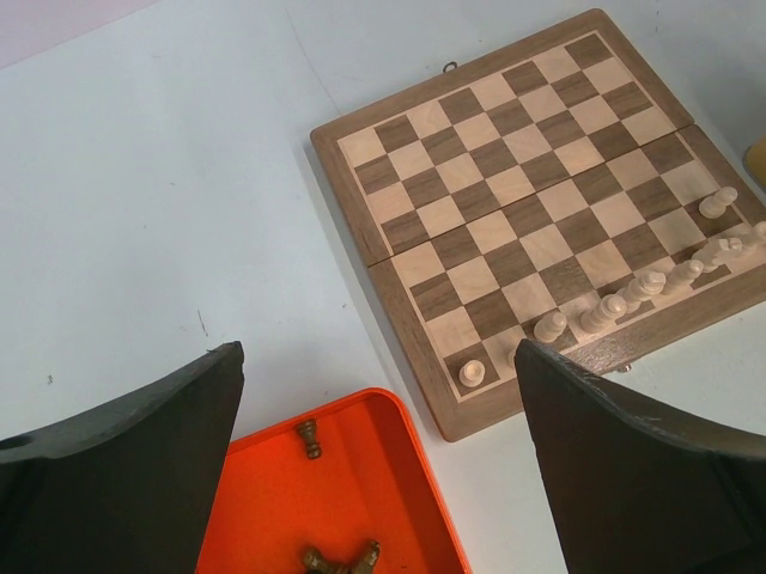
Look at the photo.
1. Using the camera's axis convention (x right, y down, z forward), give the vector in centimetres that goes from the gripper's fingertips to the pale pawn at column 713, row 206.
(24.0, -7.9, 18.8)
